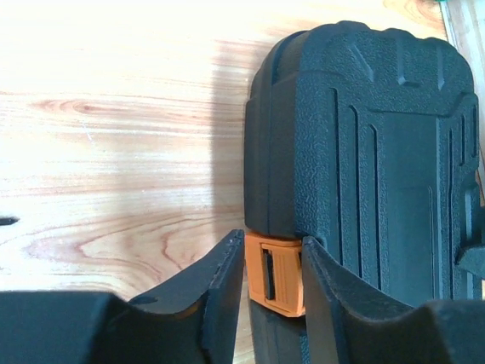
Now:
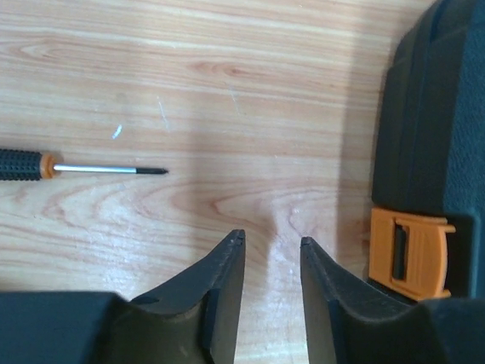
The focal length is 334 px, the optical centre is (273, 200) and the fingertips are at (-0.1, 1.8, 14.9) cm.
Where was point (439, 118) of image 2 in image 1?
[284, 152]
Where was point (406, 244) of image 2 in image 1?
[272, 266]
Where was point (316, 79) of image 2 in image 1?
[178, 111]
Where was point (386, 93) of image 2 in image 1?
[246, 122]
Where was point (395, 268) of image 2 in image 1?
[266, 289]
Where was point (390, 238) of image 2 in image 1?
[260, 261]
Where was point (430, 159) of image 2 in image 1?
[281, 189]
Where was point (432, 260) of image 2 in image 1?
[292, 280]
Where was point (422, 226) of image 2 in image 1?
[281, 250]
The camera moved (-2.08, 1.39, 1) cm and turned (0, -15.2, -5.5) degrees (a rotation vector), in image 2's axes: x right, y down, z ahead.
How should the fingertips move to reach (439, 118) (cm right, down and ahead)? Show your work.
Same point in image 1: (284, 152)
Lens distortion: small
Without the rotation = (284, 152) rotated by (0, 15.2, 5.5) degrees = (380, 155)
Disparity in x = 380 - 439 = -59 px
Pixels from centre = 380 - 273 = 107 px
Depth = (focal length × move right - pixels from centre × move ahead) / disparity = (334 × (-2.08) - 107 × 1) / (-59) = (-694.72 - 107) / (-59) = -801.72 / (-59) = 13.6 cm
Right of the camera ≈ 6.9 cm
Down from the camera ≈ -3.4 cm
From the fingertips = (right, down, depth) - fingertips = (6.9, -3.4, 13.6) - (-0.1, 1.8, 14.9) = (7.0, -5.2, -1.3) cm
If I closed now, would that point be between the fingertips? no
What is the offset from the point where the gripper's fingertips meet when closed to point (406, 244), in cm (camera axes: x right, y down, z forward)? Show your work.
Same point in image 1: (272, 266)
Lens distortion: small
Without the rotation = (272, 266) rotated by (0, 15.2, 5.5) degrees = (356, 272)
Disparity in x = 356 - 406 = -50 px
Pixels from centre = 356 - 273 = 83 px
Depth = (focal length × move right - pixels from centre × move ahead) / disparity = (334 × (-2.08) - 83 × 1) / (-50) = (-694.72 - 83) / (-50) = -777.72 / (-50) = 15.6 cm
Right of the camera = (x - centre x) × depth / focal length = (406 - 273) × 15.6 / 334 = 6.2 cm
Down from the camera = (y - centre y) × depth / focal length = (244 - 200) × 15.6 / 334 = 2.1 cm
From the fingertips = (right, down, depth) - fingertips = (6.2, 2.1, 15.6) - (-0.1, 1.8, 14.9) = (6.3, 0.3, 0.7) cm
If I closed now, would that point be between the fingertips? no
